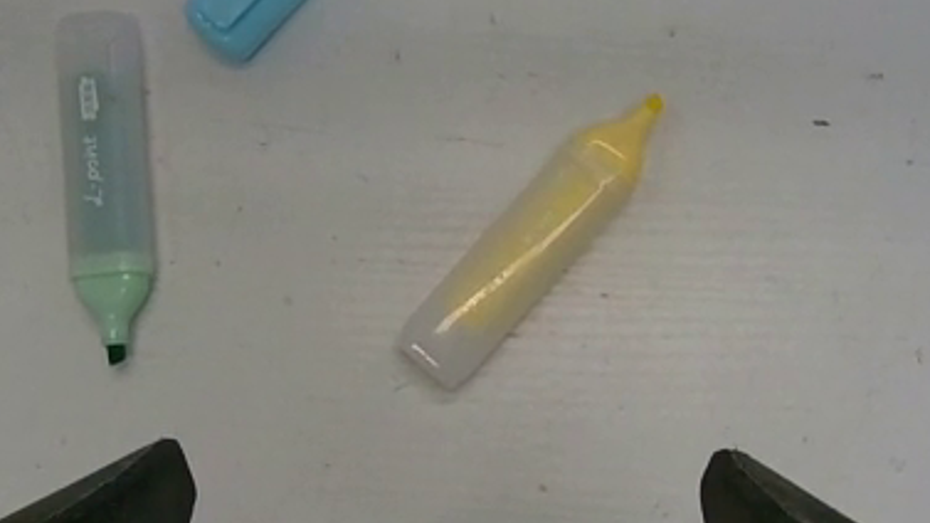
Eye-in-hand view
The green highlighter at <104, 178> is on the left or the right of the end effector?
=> left
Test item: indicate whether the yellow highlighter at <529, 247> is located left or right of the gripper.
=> right
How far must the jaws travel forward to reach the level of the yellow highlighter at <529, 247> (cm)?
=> 11.5
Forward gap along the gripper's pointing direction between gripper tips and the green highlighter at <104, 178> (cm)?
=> 13.3
